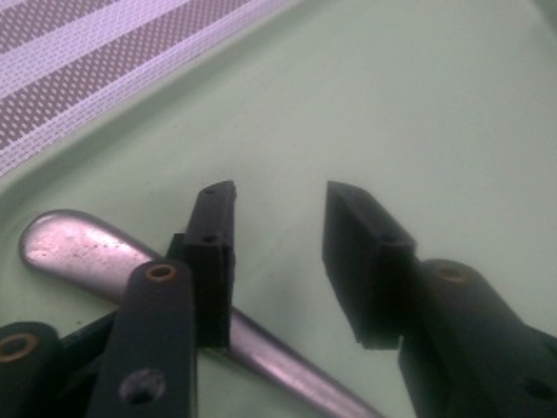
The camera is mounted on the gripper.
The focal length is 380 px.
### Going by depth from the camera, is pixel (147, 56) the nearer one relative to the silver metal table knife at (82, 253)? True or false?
false

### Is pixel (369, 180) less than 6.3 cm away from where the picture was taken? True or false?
false

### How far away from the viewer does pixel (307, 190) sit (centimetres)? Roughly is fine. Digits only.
13

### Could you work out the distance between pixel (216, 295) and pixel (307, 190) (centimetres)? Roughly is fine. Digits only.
7

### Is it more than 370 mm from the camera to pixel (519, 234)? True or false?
false

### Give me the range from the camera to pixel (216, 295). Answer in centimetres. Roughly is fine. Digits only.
7

